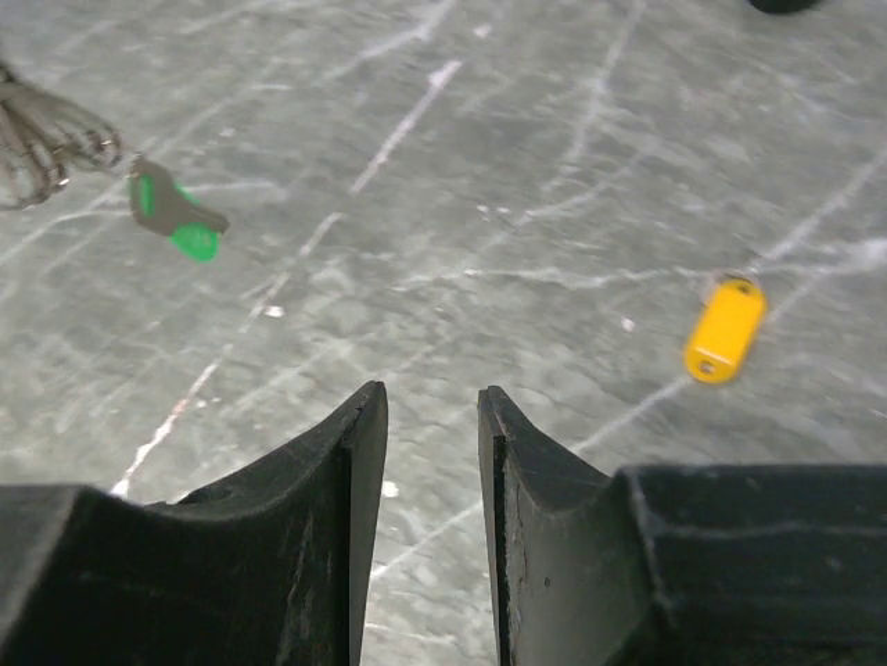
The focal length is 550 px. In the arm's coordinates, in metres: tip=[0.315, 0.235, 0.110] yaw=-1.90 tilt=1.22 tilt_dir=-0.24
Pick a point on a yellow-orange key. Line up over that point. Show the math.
Yellow-orange key: at (715, 350)
Going straight down, the gripper lands at: (497, 439)
Error right in the picture ≈ 0.095 m
Error up in the picture ≈ 0.035 m
Picture right, in the arm's axes = (cos(yaw), sin(yaw)) = (cos(-1.90), sin(-1.90)) = (-0.323, -0.946)
Picture up, in the arm's axes = (-sin(yaw), cos(yaw)) = (0.946, -0.323)
Move = error right × picture right + error up × picture up = 0.095 × (-0.323, -0.946) + 0.035 × (0.946, -0.323) = (0.002, -0.101) m
Target = tip + move = (0.315, 0.235) + (0.002, -0.101) = (0.317, 0.134) m
Length of the move = √(0.002² + (-0.101)²) = 0.101 m
Lined up before the move (within 0.02 m)? 0.101 ≥ 0.02, so no
